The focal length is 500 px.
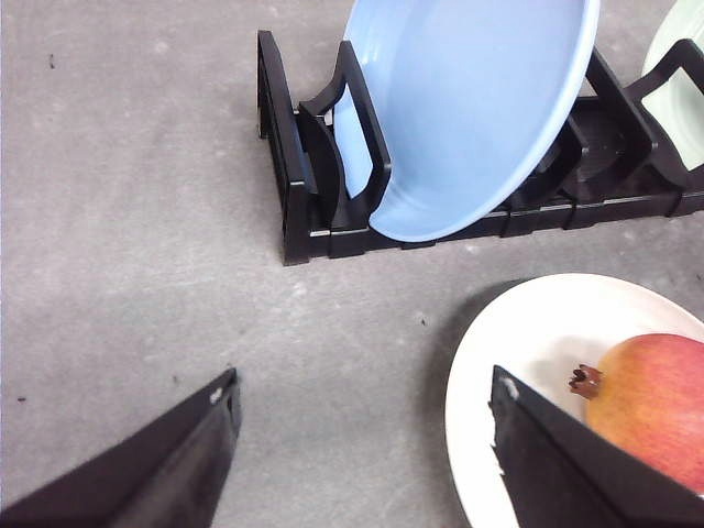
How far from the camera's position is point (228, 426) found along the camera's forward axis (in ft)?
0.368

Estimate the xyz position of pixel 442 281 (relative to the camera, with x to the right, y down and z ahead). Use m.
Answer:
(0.051, 0.012, 0.334)

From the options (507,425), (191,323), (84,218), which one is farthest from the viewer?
(84,218)

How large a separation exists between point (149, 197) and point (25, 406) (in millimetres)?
140

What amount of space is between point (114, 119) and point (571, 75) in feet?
0.990

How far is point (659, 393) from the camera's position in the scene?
237 millimetres

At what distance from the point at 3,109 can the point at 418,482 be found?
14.28 inches

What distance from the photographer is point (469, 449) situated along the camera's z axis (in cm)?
26.9

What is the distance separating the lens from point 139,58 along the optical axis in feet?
1.273

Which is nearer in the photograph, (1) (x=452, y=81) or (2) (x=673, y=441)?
(2) (x=673, y=441)

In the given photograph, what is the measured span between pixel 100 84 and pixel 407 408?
31.7cm

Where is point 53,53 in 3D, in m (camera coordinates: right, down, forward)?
(-0.235, -0.158, 0.376)

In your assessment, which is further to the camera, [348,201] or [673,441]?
[348,201]

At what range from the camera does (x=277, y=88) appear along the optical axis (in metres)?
0.287

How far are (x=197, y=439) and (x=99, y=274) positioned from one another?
0.773ft

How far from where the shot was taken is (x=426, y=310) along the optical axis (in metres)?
0.320

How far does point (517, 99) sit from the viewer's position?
0.235 m

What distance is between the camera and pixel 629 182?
38.1 cm

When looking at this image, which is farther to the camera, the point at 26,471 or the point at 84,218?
the point at 84,218

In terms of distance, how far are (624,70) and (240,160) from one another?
383 millimetres

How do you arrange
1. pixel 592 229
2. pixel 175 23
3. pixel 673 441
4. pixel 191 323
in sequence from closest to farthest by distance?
pixel 673 441, pixel 191 323, pixel 592 229, pixel 175 23

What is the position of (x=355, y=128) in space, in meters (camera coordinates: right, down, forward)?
(-0.007, -0.095, 0.350)

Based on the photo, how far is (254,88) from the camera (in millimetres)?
393
